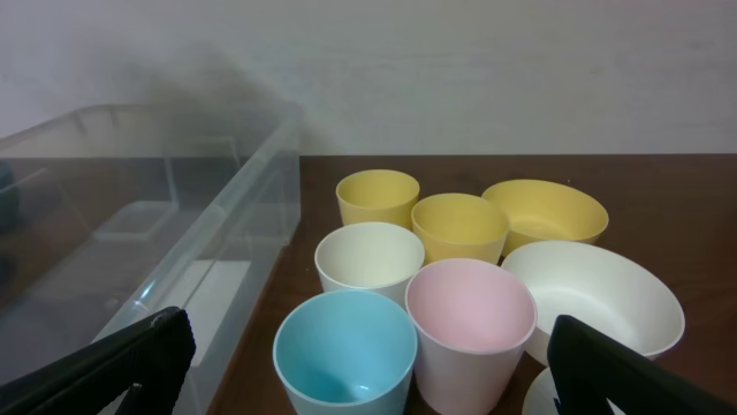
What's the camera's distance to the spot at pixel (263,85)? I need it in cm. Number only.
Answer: 57.7
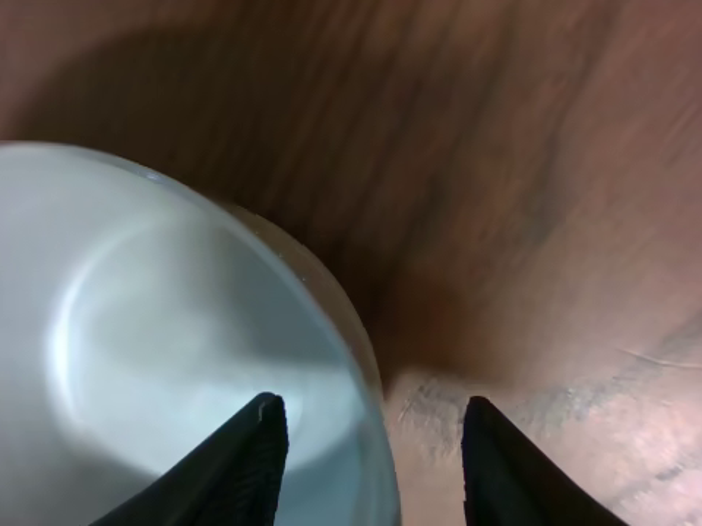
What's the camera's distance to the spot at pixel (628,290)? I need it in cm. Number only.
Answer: 10.0
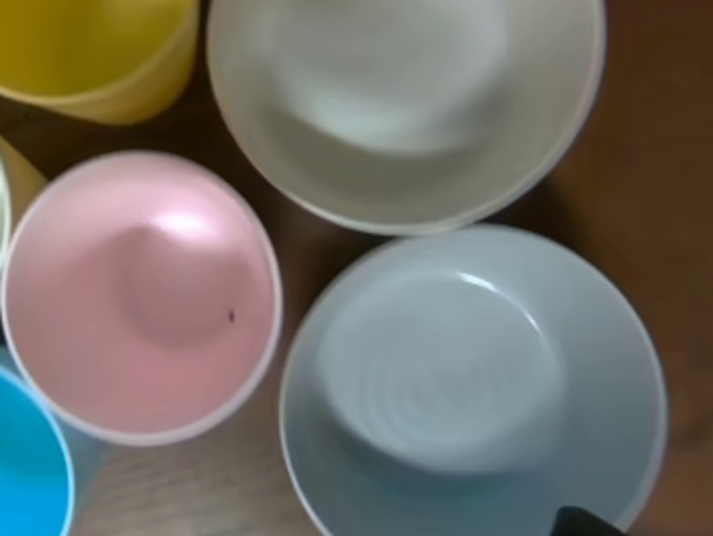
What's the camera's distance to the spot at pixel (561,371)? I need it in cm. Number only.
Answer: 26.5
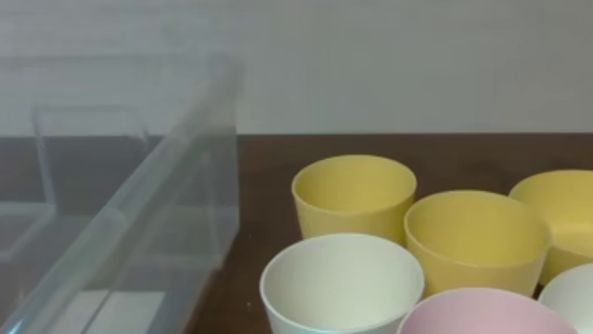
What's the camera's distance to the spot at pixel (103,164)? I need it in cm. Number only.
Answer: 46.8
